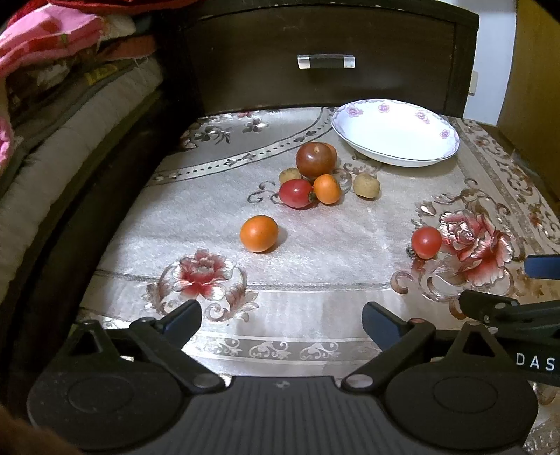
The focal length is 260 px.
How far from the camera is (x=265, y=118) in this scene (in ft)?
1.305

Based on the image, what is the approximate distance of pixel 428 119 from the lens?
320mm

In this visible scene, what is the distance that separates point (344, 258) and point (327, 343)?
0.077 metres

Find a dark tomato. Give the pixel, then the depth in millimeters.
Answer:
(315, 159), 251 millimeters

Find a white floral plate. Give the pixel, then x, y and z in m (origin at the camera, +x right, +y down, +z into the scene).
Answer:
[395, 134], at (0.165, -0.155, 0.329)

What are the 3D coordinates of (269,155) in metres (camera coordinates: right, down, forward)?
(-0.017, -0.115, 0.333)

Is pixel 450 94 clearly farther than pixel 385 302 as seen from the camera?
Yes

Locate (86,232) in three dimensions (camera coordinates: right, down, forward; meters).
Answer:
(-0.216, -0.010, 0.228)

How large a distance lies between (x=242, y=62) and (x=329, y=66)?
0.459 ft

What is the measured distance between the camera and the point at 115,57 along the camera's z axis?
24.7 centimetres

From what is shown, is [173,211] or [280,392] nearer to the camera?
[280,392]

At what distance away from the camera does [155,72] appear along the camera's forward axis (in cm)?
34.0

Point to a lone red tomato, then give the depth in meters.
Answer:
(426, 242), 0.194 meters

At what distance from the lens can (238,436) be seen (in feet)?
0.135

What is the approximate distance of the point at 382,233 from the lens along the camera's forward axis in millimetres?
231

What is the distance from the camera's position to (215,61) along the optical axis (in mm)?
344

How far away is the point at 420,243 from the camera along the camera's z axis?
0.197 metres

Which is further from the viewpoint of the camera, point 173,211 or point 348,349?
point 173,211

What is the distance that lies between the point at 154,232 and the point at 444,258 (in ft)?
0.964

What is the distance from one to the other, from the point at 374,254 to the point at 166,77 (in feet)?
1.462
